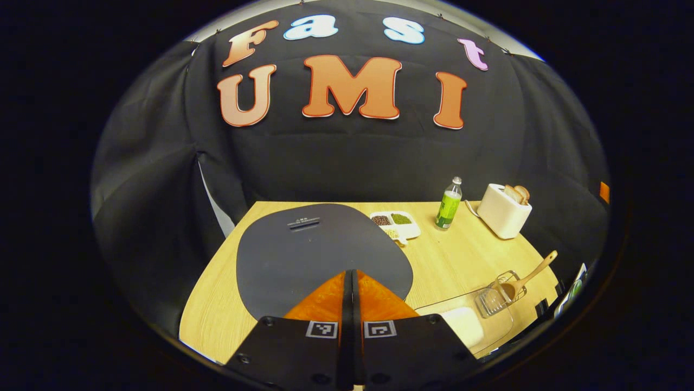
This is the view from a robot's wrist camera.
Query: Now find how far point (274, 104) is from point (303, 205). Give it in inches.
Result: 19.9 in
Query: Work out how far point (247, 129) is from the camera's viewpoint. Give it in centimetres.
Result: 62.4 cm
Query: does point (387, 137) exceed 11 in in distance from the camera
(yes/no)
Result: yes
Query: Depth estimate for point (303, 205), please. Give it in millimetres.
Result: 738 mm
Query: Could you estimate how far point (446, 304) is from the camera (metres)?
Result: 0.275 m
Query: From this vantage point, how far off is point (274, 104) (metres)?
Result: 0.555 m
